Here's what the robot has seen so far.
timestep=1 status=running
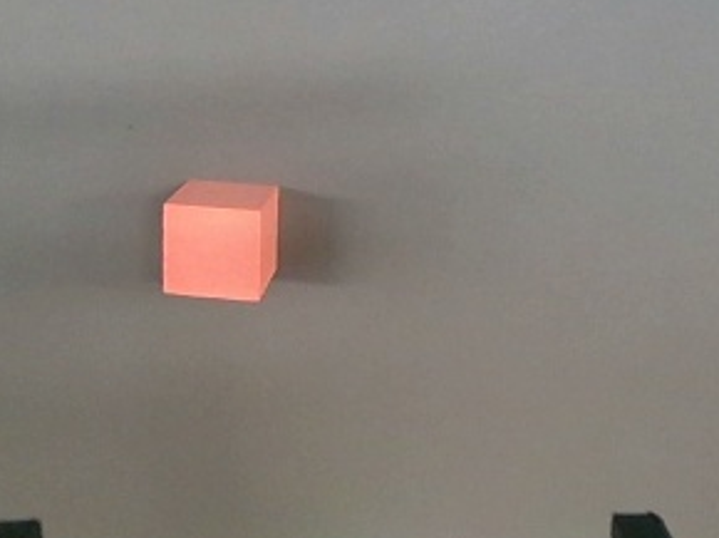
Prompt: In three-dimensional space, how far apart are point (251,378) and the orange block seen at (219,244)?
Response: 13.7 cm

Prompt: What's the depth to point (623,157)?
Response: 62.1 cm

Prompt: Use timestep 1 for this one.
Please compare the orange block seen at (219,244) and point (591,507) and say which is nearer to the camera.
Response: the orange block seen at (219,244)

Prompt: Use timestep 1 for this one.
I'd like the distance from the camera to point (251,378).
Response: 70.5 cm

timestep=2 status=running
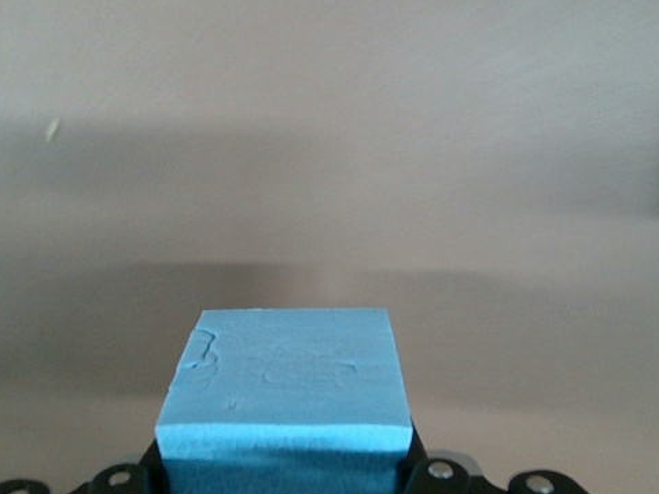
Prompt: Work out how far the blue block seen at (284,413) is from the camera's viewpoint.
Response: 12.5 cm

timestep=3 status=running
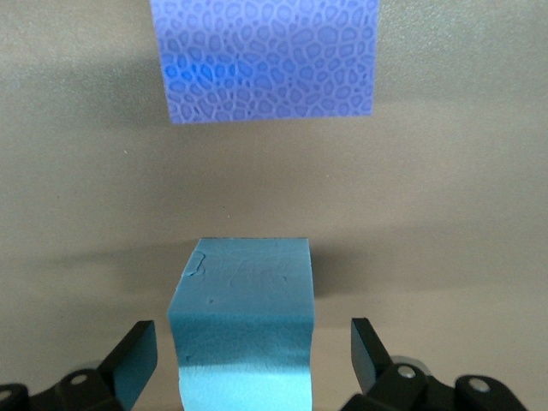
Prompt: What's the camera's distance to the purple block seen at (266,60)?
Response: 9.0 cm

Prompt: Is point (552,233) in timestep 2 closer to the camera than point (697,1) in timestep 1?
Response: yes

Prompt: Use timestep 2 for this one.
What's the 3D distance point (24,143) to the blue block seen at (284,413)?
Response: 19.9 cm

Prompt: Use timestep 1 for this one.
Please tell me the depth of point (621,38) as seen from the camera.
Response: 59.3 cm

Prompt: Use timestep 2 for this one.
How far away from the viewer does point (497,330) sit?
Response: 27.0 cm

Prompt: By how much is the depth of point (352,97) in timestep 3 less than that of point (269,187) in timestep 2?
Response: 15.7 cm

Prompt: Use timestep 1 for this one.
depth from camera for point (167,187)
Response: 65.9 cm

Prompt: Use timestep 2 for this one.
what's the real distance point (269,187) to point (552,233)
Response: 13.9 cm

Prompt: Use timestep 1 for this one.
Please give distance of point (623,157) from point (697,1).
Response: 10.9 cm

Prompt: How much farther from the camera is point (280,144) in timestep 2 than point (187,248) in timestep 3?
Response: 5.7 cm

